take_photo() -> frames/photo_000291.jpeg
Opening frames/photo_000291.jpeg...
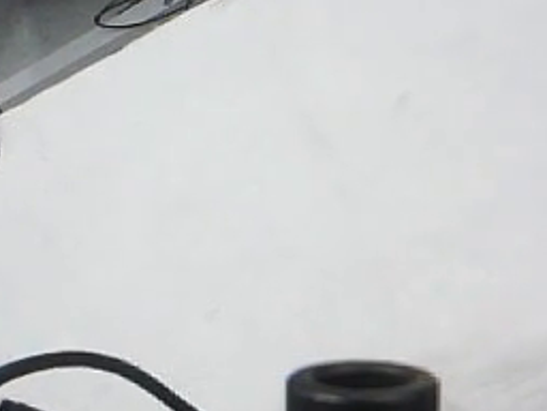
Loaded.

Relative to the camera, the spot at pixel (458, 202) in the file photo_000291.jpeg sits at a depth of 581 mm.
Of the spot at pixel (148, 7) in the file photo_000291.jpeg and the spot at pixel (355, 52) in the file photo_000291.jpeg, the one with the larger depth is the spot at pixel (148, 7) in the file photo_000291.jpeg.
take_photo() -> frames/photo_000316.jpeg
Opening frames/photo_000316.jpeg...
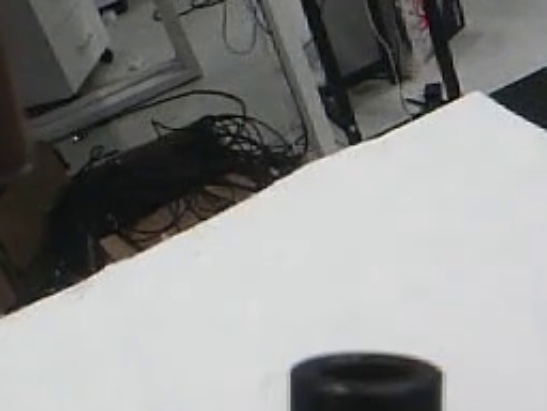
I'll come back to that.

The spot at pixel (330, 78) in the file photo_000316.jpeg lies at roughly 2171 mm from the camera.
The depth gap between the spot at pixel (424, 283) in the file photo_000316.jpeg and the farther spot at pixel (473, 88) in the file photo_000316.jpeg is 1791 mm.
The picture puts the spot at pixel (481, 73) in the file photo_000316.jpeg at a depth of 2424 mm.
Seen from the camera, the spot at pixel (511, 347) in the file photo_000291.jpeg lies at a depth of 513 mm.
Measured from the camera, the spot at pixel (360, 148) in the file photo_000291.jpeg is 637 mm away.
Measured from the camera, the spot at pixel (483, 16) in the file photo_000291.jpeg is 660 mm away.
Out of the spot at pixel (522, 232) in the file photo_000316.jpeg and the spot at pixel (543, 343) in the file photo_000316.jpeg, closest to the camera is the spot at pixel (543, 343) in the file photo_000316.jpeg.
